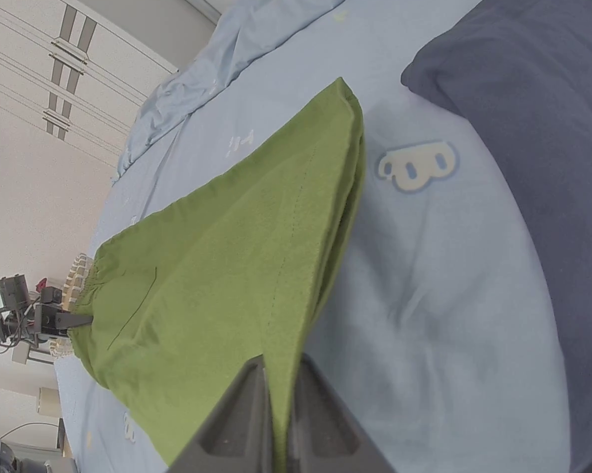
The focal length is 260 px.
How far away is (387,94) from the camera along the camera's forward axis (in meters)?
0.187

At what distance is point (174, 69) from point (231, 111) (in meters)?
1.024

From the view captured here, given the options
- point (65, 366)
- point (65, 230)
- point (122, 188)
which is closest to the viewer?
point (65, 366)

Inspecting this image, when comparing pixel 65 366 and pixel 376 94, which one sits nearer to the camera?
pixel 376 94

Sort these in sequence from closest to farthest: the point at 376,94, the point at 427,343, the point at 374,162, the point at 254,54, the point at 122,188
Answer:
1. the point at 427,343
2. the point at 374,162
3. the point at 376,94
4. the point at 254,54
5. the point at 122,188

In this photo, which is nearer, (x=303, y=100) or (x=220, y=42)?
(x=303, y=100)

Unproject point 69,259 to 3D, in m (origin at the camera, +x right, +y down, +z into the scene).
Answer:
(-2.717, 0.311, 2.421)

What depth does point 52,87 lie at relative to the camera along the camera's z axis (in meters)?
1.082

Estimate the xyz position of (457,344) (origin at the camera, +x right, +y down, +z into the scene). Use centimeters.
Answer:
(7.6, 5.1, 10.6)

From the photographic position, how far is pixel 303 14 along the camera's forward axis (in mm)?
335

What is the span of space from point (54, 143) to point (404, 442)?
288.8 cm

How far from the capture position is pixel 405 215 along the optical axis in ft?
0.482

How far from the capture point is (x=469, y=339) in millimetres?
104

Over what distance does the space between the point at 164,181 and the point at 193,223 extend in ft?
0.985

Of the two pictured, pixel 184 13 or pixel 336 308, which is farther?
pixel 184 13

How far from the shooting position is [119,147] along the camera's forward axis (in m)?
1.730

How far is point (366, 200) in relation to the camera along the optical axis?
16.8 cm

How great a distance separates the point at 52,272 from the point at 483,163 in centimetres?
380.2

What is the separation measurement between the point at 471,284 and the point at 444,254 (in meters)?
0.021

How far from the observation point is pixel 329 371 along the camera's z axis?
0.460 feet

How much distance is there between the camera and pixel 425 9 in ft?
0.629

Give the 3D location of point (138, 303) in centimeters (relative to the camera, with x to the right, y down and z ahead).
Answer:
(-18.4, 8.1, 26.8)

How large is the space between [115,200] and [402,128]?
3.477ft
